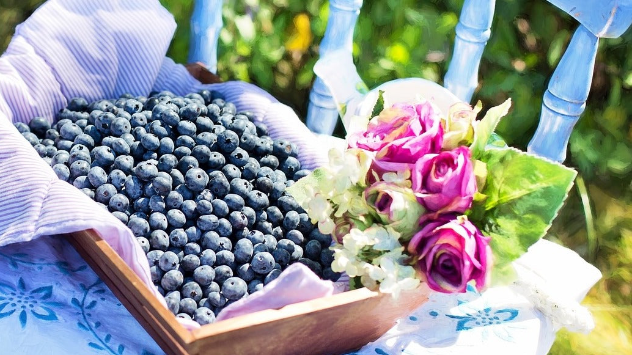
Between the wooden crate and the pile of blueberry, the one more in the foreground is the wooden crate.
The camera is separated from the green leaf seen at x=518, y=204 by 722 millimetres.
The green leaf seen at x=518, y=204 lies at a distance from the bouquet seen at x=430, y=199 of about 66 millimetres.
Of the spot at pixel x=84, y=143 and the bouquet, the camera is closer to the bouquet.
